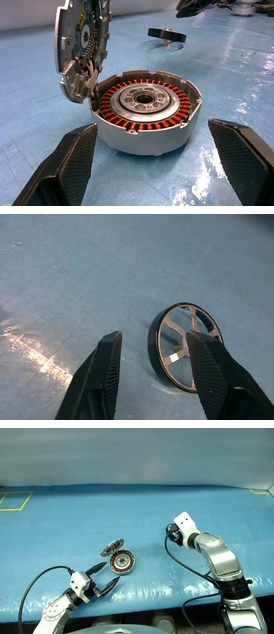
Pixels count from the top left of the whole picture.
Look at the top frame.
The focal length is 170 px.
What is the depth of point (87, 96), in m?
0.129
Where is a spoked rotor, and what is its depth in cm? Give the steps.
Location: (167, 35)
Opposite edges: (149, 36), (186, 37)
Apparent size = sqrt((186 - 149)^2 + (37 - 36)^2) = 37 px
Real size ≈ 7.1 cm
Depth = focal length * real size / apparent size = 170 * 7.1 / 37 = 32.6 cm
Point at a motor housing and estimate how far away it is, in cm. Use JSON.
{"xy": [145, 114], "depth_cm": 12.8}
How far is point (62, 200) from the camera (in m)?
0.063
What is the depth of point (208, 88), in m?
0.211
